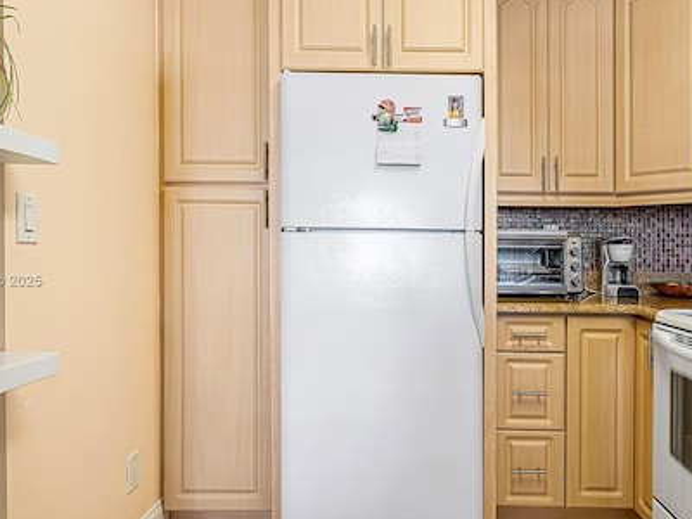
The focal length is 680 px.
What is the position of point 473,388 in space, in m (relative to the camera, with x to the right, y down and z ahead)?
(0.45, 0.45, 2.35)

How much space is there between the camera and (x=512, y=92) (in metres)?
2.88

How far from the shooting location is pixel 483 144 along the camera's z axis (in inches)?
92.9

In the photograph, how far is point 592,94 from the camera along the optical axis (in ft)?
9.32

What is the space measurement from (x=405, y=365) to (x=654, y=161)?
1337 mm

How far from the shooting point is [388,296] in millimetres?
2358

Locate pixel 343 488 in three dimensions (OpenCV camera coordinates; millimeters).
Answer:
(-8, 803, 2354)

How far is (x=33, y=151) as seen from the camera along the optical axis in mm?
1223

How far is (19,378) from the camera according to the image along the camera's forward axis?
1.19 metres

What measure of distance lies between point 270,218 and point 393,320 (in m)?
0.57

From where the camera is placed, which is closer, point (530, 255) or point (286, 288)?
point (286, 288)

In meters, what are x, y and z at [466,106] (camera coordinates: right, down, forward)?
(0.42, -0.53, 2.37)

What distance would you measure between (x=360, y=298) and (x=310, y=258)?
222mm

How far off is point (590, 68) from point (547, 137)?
0.33 meters

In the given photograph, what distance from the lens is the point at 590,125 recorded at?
112 inches

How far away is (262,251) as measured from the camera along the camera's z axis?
2629 millimetres

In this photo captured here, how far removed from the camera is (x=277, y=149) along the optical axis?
8.03ft

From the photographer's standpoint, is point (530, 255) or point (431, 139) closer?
point (431, 139)

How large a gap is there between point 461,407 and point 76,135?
150 centimetres

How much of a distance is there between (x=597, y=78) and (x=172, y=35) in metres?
1.73
